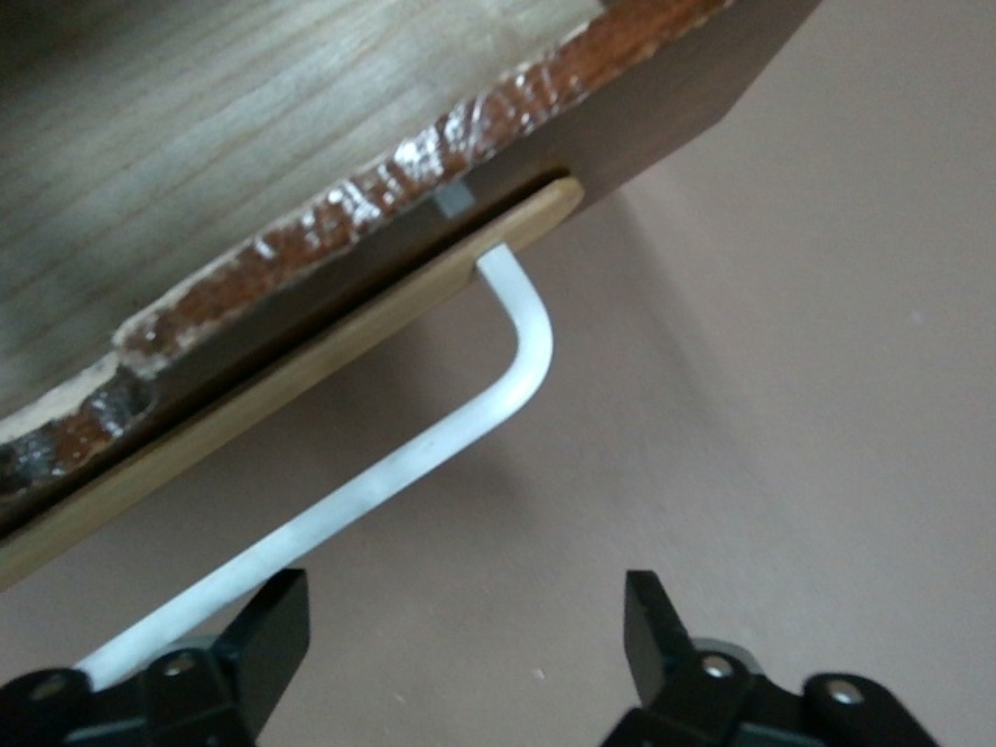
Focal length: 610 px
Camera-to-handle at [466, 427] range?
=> 11.9cm.
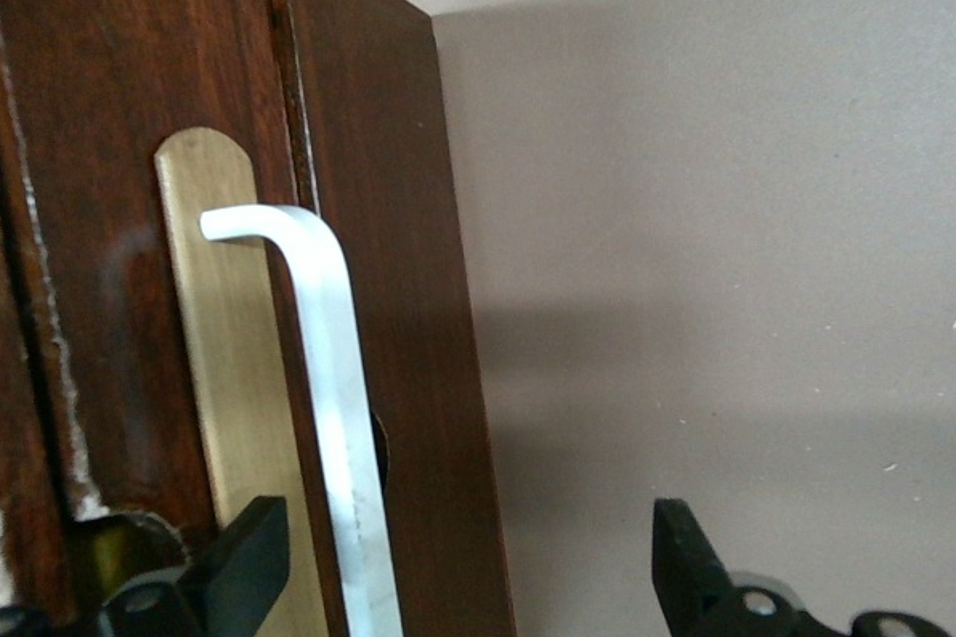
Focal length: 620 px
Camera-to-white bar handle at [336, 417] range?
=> 14.4cm.
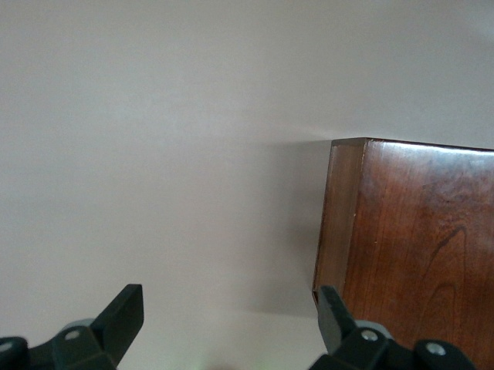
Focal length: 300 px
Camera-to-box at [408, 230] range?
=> 44.0cm.
